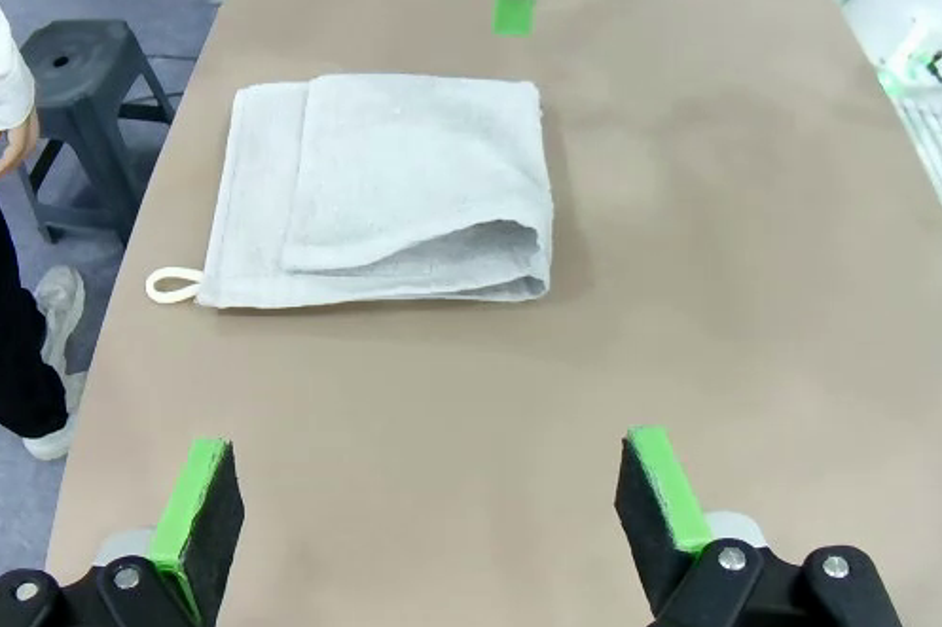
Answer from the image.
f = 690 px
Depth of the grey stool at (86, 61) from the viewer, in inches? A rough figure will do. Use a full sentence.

From the viewpoint of this photo, the grey stool at (86, 61) is 46 inches away.

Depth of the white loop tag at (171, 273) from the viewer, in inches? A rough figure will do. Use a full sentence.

From the viewpoint of this photo, the white loop tag at (171, 273) is 15 inches away.

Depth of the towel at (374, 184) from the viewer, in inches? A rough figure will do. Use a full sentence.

From the viewpoint of this photo, the towel at (374, 184) is 17 inches away.

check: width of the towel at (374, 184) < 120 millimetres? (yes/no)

No

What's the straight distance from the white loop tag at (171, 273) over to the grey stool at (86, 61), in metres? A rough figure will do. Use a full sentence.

The grey stool at (86, 61) lies at a distance from the white loop tag at (171, 273) of about 1.02 metres.

